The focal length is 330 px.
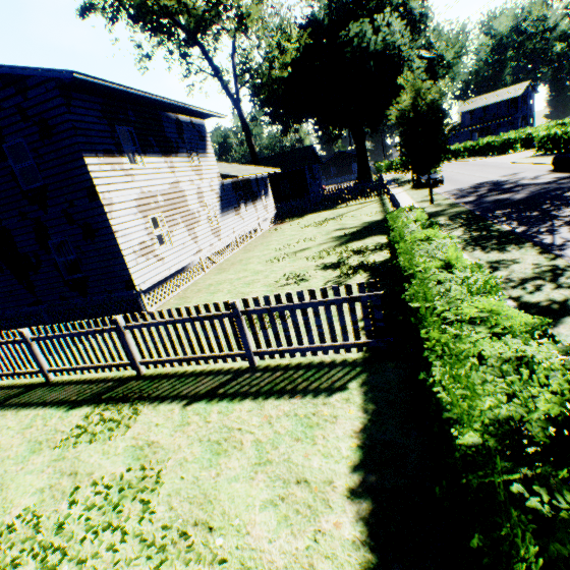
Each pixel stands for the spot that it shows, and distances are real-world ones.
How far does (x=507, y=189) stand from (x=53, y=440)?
24.4 metres

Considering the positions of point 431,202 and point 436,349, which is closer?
point 436,349

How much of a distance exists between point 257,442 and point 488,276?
4.36 meters

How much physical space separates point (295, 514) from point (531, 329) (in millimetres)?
3393

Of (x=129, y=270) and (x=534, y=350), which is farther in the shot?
(x=129, y=270)

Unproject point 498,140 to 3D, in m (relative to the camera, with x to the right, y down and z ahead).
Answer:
(29.03, -19.58, 43.86)

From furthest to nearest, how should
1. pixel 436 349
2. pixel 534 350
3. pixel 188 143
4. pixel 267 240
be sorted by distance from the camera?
pixel 267 240
pixel 188 143
pixel 436 349
pixel 534 350

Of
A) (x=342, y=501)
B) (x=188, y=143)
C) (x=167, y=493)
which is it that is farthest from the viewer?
(x=188, y=143)

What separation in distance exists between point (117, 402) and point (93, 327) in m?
2.11

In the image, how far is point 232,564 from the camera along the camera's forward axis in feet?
11.8

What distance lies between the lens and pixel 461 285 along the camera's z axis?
4.61 m

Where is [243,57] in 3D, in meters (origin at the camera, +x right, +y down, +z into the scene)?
(-4.07, -22.51, 32.33)

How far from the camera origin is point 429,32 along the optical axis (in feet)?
137

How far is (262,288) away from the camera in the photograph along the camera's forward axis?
1275 centimetres

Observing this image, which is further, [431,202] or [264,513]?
[431,202]

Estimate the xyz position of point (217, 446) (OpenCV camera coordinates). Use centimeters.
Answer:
(-110, 264, 533)

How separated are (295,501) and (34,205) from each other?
1368cm

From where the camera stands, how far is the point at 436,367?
3.42m

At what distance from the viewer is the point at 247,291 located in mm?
12806

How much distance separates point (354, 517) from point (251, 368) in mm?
3986

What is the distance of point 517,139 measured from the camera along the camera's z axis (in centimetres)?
4246

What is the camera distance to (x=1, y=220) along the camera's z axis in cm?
1285

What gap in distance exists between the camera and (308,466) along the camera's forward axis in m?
4.54
